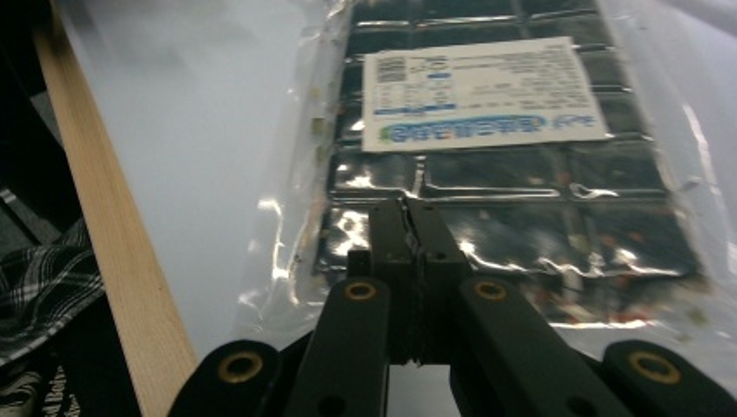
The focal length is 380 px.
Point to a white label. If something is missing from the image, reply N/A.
(477, 105)

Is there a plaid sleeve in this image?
Yes

